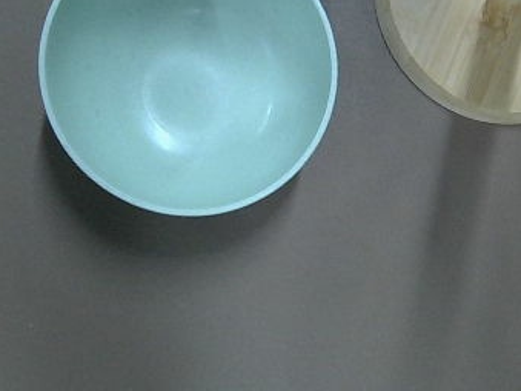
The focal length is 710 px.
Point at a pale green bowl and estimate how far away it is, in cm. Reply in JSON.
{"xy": [188, 50], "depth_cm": 36.7}
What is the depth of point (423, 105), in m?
0.389
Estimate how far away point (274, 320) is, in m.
0.380
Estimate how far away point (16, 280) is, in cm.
36.7
